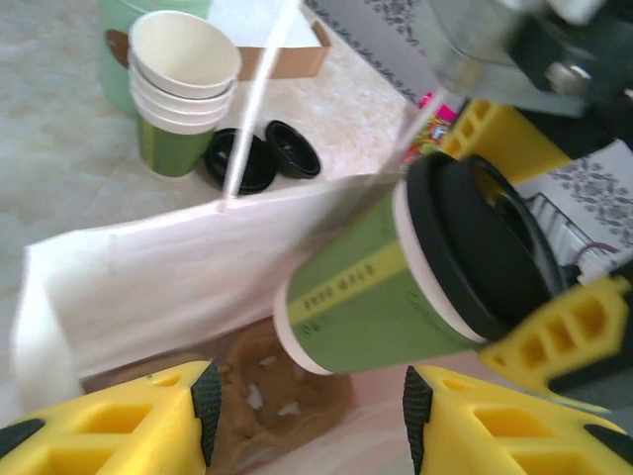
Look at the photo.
Question: How far would the fingers have to move in a straight line to touch the takeout coffee at (366, 308)? Report lengths in inches. Answer in JSON.
Answer: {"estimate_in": 2.8}

